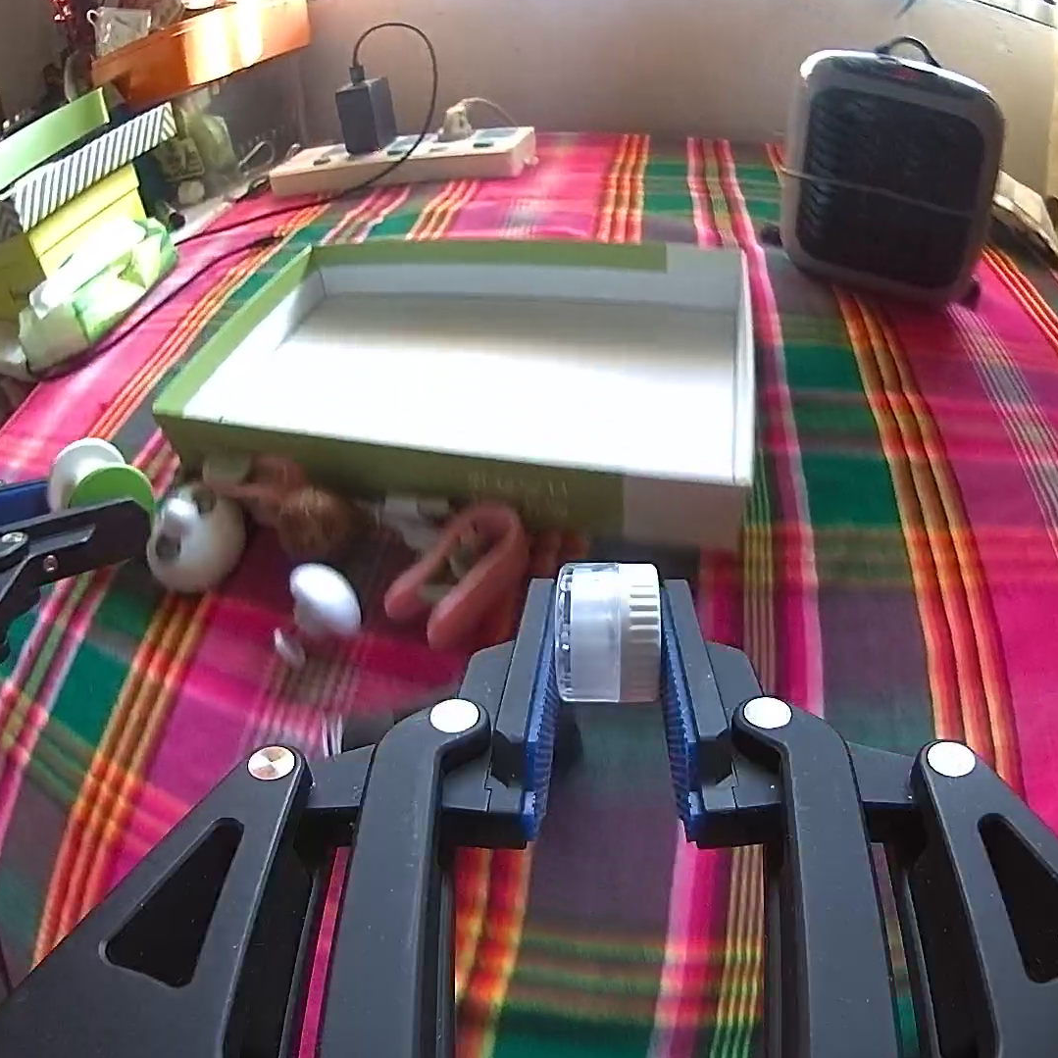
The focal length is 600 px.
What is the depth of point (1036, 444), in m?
0.22
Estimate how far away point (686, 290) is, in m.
0.29
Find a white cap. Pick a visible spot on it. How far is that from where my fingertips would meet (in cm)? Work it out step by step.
Where the fingertips would meet: at (606, 613), depth ≈ 12.9 cm
White cap: at (608, 605), depth ≈ 10.1 cm
Ahead = object depth - fingertip depth = 10.1 - 12.9 = -2.8 cm
Right of the fingertips ≈ 0.0 cm
Down from the fingertips ≈ -1.0 cm
Straight-line distance = √(ahead² + right² + down²) = √((-2.8)² + 0.0² + (-1.0)²) = 3.0 cm
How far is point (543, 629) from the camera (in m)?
0.10
